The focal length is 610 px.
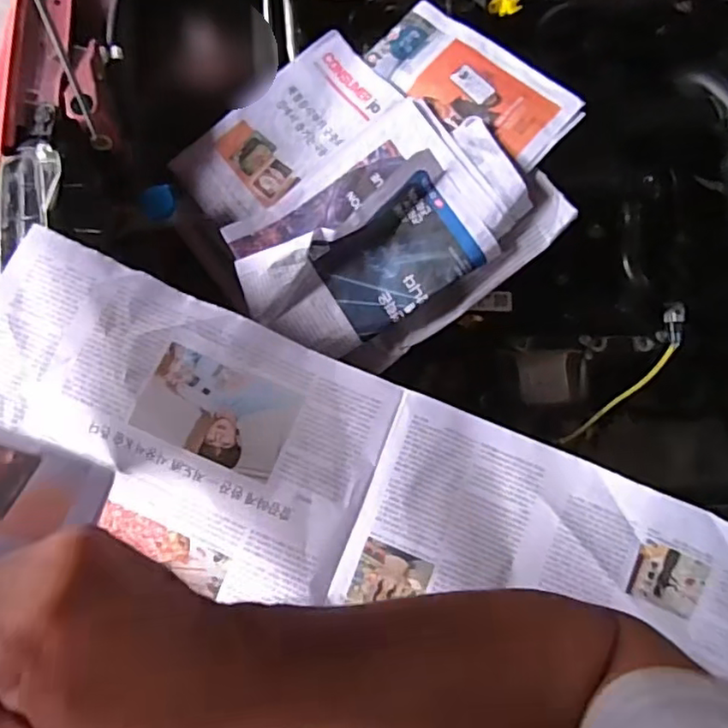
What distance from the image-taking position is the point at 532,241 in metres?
0.644

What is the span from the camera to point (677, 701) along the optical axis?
0.293m

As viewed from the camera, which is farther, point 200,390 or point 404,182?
point 404,182

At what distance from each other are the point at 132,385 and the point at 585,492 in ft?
1.374

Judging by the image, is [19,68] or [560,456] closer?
[560,456]

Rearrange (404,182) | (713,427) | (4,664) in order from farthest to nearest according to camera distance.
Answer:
(713,427), (404,182), (4,664)

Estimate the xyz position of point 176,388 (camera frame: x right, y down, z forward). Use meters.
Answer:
(-0.170, 0.021, 0.556)

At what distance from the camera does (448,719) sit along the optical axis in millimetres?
304

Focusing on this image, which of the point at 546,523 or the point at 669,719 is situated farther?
the point at 546,523

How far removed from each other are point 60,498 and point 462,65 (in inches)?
23.41

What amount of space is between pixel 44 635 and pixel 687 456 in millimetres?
1431

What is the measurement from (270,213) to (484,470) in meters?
0.380

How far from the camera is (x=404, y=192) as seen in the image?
646 mm

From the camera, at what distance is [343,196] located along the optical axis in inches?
27.34

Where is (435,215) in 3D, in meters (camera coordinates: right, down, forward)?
(0.077, -0.160, 0.645)

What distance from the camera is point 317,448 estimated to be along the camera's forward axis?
57.3 cm

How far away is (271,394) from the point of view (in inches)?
22.60

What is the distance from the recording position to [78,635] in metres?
0.206

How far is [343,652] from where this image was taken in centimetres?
28.6

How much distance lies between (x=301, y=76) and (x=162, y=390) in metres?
0.432

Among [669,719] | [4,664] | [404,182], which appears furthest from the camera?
[404,182]

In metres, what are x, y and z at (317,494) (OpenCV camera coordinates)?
(-0.042, 0.116, 0.561)

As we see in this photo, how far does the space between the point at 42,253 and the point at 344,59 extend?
422 mm
